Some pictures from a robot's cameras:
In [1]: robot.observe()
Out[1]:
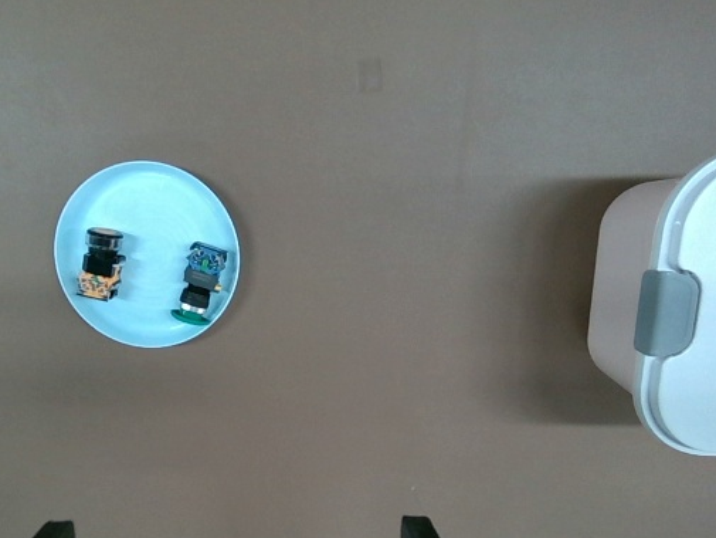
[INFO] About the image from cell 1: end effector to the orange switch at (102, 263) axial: 38.0 centimeters
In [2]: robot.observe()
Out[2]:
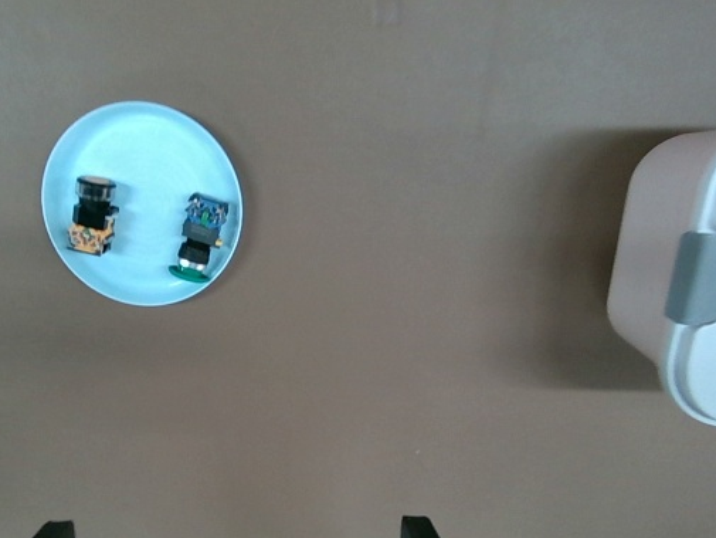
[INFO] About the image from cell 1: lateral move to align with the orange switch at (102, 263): left: 16.0 centimeters
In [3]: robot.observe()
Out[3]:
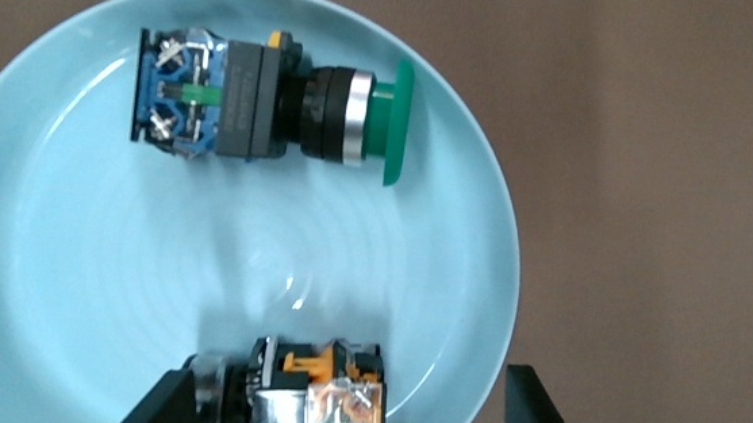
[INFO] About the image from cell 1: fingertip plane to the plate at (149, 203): 39.6 centimeters
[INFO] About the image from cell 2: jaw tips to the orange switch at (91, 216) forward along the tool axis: 34.3 centimeters
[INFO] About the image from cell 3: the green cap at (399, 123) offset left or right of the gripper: right: 1.4 centimeters
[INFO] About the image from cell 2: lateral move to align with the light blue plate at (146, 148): left: 10.9 centimeters
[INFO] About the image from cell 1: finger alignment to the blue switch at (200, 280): left: 6.4 centimeters; up: 6.9 centimeters
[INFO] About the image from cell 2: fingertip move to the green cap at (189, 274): left: 7.2 centimeters; up: 7.5 centimeters; forward: 35.7 centimeters
